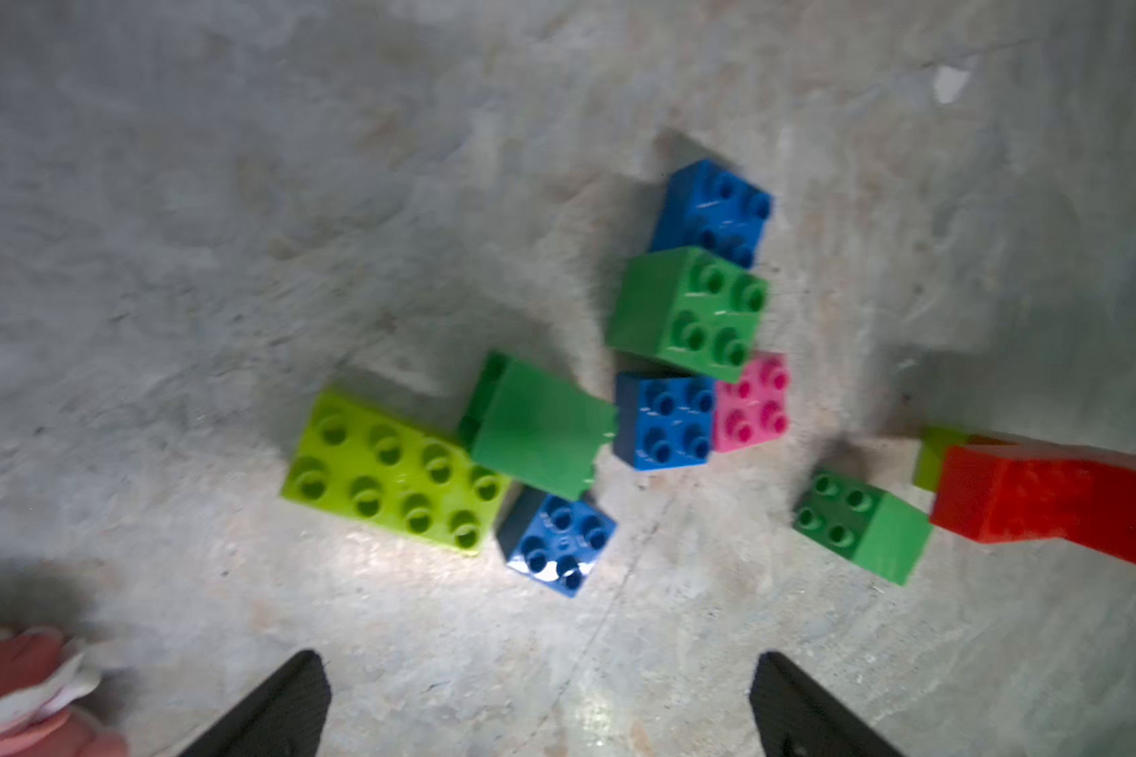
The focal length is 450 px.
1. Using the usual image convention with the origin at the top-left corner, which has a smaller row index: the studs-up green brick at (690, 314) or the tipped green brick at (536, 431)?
the studs-up green brick
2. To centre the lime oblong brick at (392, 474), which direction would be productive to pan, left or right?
left
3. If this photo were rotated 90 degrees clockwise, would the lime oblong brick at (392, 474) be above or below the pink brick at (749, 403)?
above
